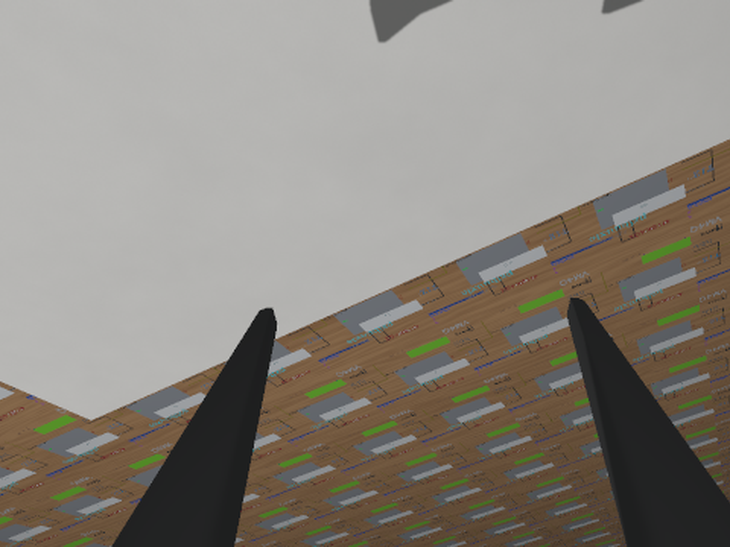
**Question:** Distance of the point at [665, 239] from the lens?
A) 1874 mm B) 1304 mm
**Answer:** B

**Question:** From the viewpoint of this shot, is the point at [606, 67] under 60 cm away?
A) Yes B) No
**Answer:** A

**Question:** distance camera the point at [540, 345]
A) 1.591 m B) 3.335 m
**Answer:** A

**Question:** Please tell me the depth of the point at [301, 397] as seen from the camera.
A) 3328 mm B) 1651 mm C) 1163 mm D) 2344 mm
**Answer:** B

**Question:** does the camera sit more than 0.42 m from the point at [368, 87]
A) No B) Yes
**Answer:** A

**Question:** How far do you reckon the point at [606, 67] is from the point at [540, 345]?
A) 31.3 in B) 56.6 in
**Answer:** B

